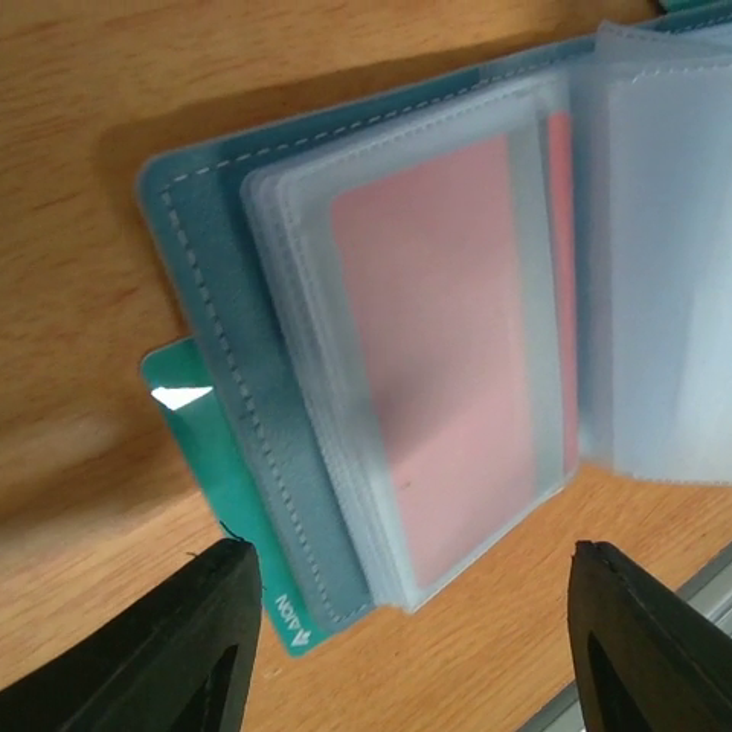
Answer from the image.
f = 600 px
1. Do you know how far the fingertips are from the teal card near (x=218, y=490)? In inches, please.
1.6 inches
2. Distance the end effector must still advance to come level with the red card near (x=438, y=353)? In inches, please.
1.3 inches
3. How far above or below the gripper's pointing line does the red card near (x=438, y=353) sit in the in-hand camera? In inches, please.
0.9 inches up
